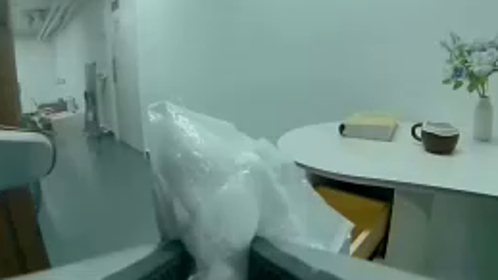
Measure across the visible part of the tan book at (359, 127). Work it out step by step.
Real size ≈ 16.8 cm
Opposite edges: (339, 127), (395, 127)
Size in pixels = 395 - 339 = 56 px
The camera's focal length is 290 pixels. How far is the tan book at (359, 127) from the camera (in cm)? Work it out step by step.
Distance = focal length · real size / size in pixels = 290 · 16.8 / 56 = 87.0 cm
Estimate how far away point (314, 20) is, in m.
1.272
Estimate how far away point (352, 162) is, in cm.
66.8
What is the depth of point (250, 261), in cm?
9.0
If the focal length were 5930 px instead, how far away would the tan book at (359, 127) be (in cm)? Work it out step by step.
Distance = focal length · real size / size in pixels = 5930 · 16.8 / 56 = 1779.0 cm
